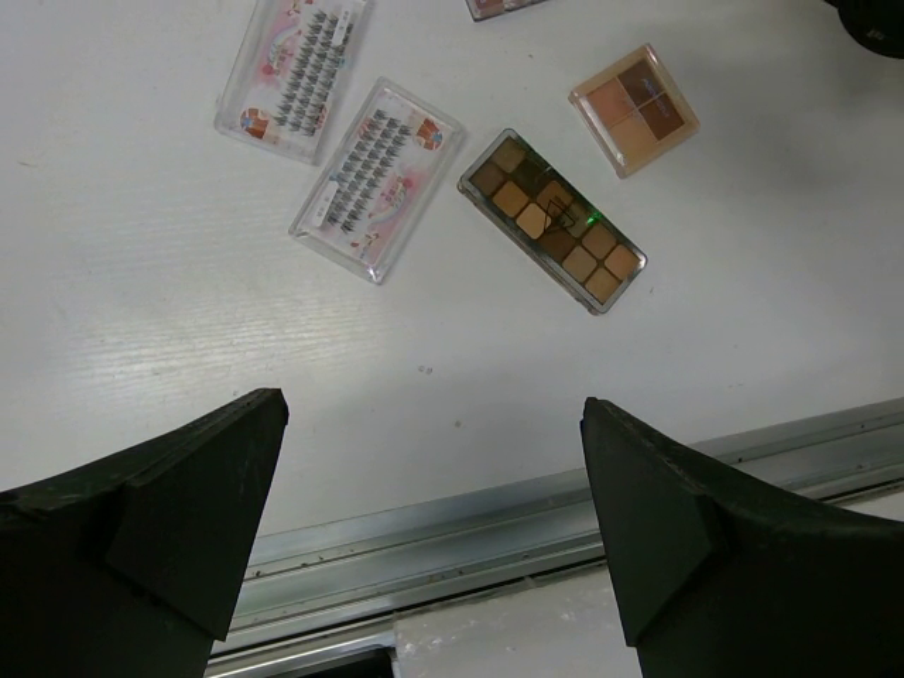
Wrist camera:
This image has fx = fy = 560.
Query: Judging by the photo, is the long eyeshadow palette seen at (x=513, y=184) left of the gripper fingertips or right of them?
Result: right
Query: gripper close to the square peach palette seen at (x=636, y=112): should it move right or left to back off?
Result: left
